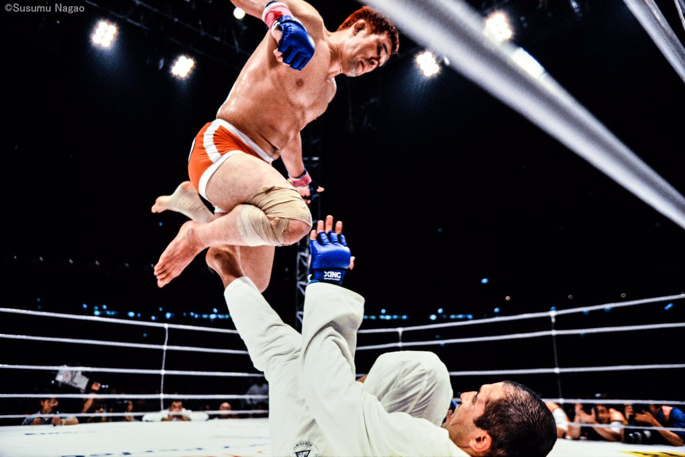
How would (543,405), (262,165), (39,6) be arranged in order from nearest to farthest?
(543,405) < (262,165) < (39,6)

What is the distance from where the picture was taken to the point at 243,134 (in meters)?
1.55

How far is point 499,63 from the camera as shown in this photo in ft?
16.2

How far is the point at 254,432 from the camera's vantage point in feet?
9.61

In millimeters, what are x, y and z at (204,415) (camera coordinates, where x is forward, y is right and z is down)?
(4121, -1239, 1676)

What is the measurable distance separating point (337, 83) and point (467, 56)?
1914 millimetres

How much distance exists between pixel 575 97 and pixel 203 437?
5.03 metres

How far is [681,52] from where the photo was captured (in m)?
1.91

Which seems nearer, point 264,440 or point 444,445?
point 444,445

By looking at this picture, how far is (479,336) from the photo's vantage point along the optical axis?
655 cm

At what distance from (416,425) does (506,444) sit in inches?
9.8

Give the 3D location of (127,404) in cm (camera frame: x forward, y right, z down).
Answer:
(474, -222, 181)

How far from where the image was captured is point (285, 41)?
1.25 meters

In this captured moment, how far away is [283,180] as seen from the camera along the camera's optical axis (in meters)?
1.39

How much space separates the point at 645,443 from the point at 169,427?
2.91 meters

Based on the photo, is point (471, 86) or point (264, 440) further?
point (471, 86)

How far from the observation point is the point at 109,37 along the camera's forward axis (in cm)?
508

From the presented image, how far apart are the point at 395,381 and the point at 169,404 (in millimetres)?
5616

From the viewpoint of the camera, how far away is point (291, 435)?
0.90 meters

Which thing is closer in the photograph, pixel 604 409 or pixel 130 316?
pixel 604 409

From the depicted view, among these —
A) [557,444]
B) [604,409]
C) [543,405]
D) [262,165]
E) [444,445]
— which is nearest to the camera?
[444,445]

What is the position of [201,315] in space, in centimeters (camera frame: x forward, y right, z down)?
(614, -188, 117)

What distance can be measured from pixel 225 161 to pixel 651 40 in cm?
514
